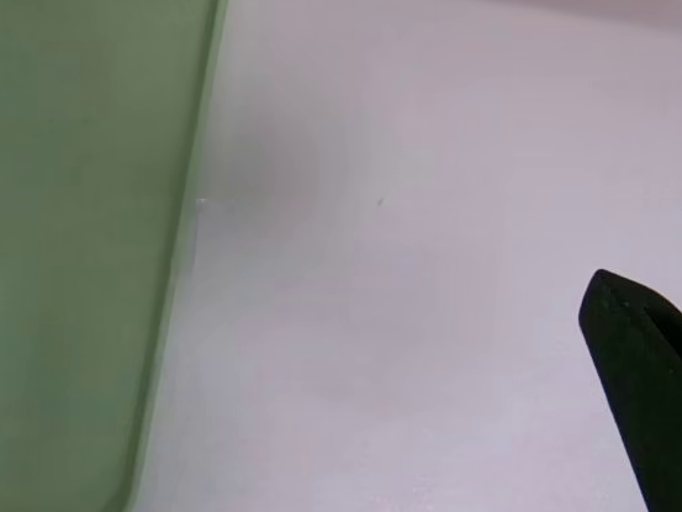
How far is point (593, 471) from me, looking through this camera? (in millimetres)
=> 296mm.
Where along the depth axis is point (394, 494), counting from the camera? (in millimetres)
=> 286mm.
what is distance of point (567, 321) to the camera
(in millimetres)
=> 299mm.
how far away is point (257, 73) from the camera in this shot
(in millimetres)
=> 291mm.
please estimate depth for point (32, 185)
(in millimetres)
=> 276mm.
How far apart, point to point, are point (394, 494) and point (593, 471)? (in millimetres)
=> 71mm.
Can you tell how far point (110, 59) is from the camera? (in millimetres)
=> 283mm.
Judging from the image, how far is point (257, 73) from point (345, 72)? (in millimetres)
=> 31mm.
